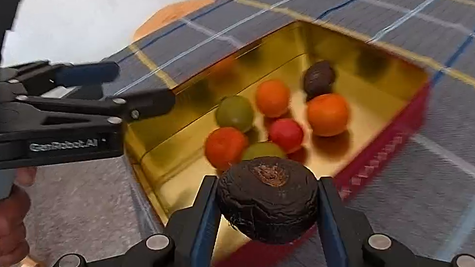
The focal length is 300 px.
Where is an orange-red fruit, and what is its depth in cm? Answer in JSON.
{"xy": [224, 145], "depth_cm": 24.3}
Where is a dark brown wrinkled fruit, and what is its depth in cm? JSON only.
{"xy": [320, 76], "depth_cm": 28.7}
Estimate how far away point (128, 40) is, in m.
1.58
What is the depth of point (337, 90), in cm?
30.6
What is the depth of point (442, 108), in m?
0.26
